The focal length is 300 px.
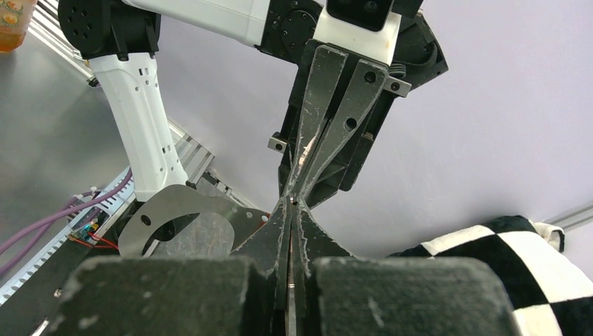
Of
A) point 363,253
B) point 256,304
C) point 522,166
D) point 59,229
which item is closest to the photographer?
point 256,304

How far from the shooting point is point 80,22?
1.068 ft

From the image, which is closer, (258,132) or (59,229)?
(59,229)

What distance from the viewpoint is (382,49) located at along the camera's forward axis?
20.0 centimetres

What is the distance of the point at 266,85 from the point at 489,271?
65.8 cm

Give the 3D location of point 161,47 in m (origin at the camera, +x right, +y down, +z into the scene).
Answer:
(-0.283, -0.258, 0.640)

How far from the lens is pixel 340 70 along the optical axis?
196 mm

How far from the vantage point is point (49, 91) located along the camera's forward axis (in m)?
0.55

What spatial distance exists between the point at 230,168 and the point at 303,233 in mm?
719

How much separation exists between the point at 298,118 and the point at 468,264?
198 millimetres

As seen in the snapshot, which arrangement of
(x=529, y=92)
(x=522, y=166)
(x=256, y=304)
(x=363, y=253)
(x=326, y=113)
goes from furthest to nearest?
(x=363, y=253) > (x=522, y=166) > (x=529, y=92) > (x=326, y=113) > (x=256, y=304)

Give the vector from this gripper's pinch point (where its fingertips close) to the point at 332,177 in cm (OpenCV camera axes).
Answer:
(3.0, -1.0, 8.3)

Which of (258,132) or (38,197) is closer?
(38,197)

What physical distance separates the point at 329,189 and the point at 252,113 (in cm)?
50.2

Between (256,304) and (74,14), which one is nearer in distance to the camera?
(256,304)

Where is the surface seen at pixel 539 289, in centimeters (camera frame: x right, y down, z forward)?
(46.6, 22.9, 57.1)

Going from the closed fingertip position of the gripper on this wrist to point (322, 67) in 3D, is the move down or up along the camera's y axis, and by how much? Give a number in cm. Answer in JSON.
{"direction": "up", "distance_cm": 8.3}

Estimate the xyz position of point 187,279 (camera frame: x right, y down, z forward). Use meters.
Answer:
(-0.012, 0.012, 0.032)

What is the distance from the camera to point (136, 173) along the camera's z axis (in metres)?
0.41

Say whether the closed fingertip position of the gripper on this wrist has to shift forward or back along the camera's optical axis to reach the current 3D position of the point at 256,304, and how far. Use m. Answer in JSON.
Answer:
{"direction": "back", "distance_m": 0.109}

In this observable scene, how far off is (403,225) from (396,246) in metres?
0.08

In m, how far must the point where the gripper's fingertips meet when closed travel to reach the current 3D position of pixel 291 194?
0.03

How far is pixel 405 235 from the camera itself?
2.791 ft

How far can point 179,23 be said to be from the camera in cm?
60.6

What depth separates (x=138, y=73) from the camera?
365 mm

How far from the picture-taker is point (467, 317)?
0.097 feet

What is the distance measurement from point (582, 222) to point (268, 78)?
2.674 feet
